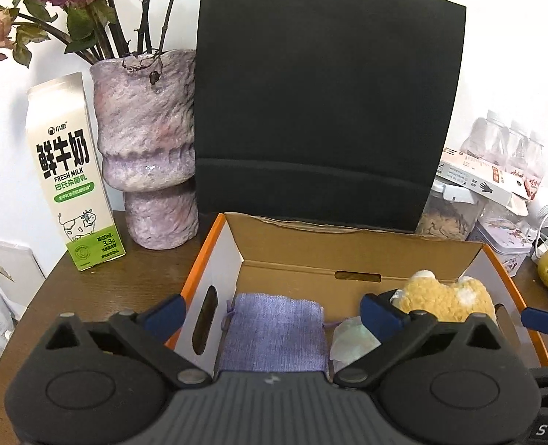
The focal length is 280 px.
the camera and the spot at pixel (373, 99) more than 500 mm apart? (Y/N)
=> N
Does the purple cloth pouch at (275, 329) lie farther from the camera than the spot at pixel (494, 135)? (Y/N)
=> N
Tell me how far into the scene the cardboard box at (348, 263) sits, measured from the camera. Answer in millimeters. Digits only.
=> 304
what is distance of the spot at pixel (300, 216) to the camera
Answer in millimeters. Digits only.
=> 294
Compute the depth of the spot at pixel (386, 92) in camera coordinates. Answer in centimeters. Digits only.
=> 21.5
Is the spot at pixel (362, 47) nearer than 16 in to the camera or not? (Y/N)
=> Y
